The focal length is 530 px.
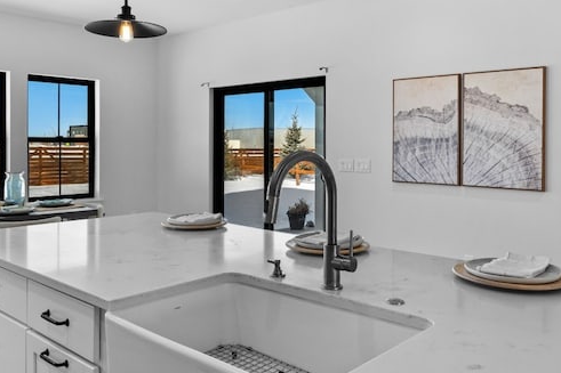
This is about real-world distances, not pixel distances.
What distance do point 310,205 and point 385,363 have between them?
13.5 feet

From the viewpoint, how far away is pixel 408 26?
416cm

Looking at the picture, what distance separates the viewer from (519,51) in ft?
11.8

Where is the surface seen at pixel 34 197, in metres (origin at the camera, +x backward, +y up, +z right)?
(-5.39, -0.12, -2.52)

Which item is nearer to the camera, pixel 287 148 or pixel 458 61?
pixel 458 61

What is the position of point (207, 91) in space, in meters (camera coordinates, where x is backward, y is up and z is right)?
(-5.80, 1.04, -0.80)

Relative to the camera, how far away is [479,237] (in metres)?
3.83

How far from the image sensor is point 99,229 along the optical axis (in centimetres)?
234

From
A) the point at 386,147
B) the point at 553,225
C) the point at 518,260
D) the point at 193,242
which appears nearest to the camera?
the point at 518,260

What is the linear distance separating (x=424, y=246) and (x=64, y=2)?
3753 mm

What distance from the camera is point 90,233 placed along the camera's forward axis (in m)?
2.25

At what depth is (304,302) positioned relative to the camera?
1.38 metres

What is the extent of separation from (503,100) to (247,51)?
2.65 metres

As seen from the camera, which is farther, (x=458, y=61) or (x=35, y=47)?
(x=35, y=47)

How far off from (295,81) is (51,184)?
2765 millimetres

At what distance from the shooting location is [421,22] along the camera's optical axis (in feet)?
13.4

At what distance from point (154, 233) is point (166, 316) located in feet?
3.00

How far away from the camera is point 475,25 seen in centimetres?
380

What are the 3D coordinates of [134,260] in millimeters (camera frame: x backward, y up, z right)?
(-1709, -240, -474)

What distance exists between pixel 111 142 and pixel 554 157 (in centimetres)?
441

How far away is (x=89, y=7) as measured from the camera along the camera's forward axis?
4.87m

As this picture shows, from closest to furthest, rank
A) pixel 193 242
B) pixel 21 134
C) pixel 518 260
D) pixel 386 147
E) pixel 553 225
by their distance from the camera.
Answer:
1. pixel 518 260
2. pixel 193 242
3. pixel 553 225
4. pixel 386 147
5. pixel 21 134

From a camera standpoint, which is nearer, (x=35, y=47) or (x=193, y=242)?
(x=193, y=242)
